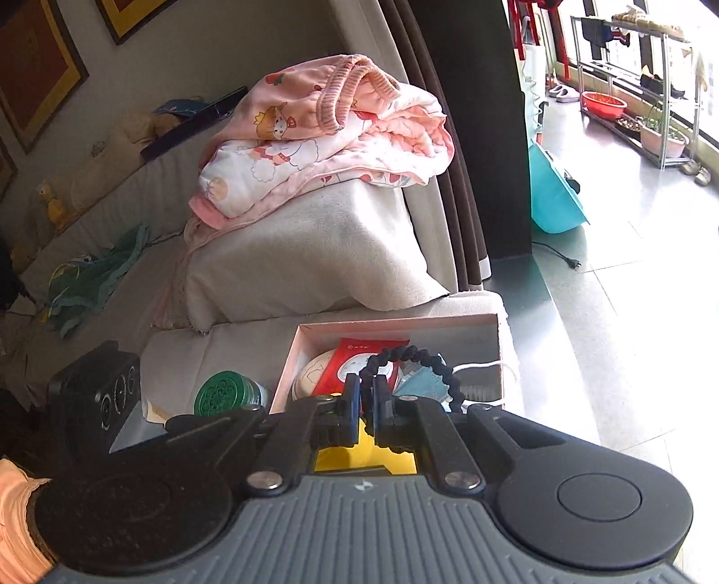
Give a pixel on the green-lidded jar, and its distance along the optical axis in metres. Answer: column 225, row 395, 0.28 meters
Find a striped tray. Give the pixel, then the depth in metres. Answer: not found
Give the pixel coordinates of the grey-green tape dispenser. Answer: grey-green tape dispenser not found
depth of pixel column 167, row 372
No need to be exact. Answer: 0.46 meters
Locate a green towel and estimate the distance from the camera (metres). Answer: column 90, row 279, 0.92 meters
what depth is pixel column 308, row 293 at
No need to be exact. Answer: 0.41 meters
